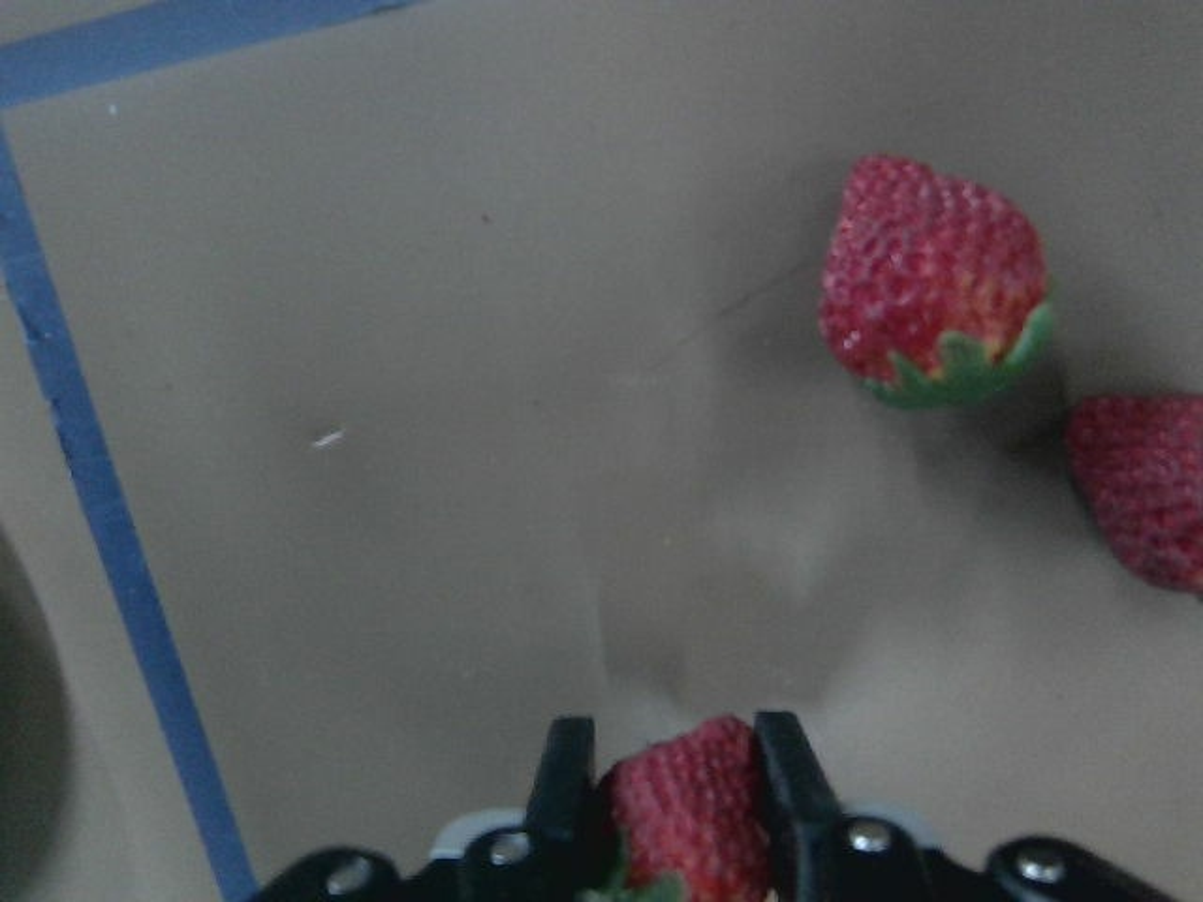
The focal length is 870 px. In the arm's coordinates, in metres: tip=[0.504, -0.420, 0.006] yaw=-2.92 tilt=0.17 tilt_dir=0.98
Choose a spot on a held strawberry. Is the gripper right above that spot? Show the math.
Held strawberry: pixel (694, 842)
Where the gripper would land: (670, 768)
Offset right in the image ≈ 0.005 m
Offset up in the image ≈ 0.005 m (measured in the arm's xy plane; from this camera angle, the point appears below the landing spot)
Image right, in the arm's axes = (cos(yaw), sin(yaw)) = (cos(-2.92), sin(-2.92)) = (-0.976, -0.220)
Image up, in the arm's axes = (-sin(yaw), cos(yaw)) = (0.220, -0.976)
Move = offset right × image right + offset up × image up = 0.005 × (-0.976, -0.220) + 0.005 × (0.220, -0.976) = (-0.004, -0.006) m
New position = tip + move = (0.504, -0.420) + (-0.004, -0.006) = (0.500, -0.426) m
Distance to move = √((-0.004)² + (-0.006)²) = 0.007 m
Lined up (within 0.02 m)? 0.007 < 0.02, so yes
